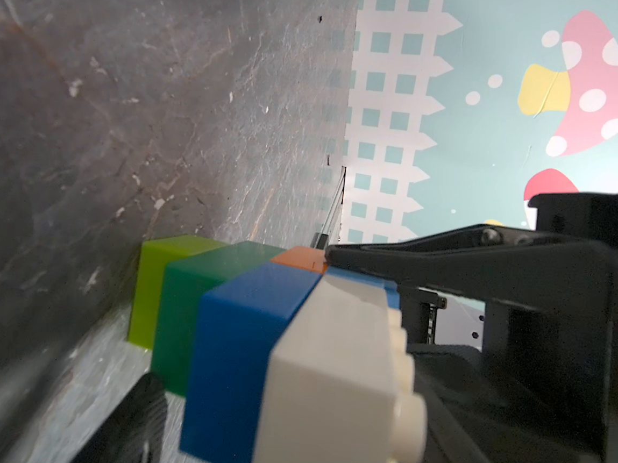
For the jaws to point directly at the blue block @ (x=236, y=340), the camera frame direction is up.
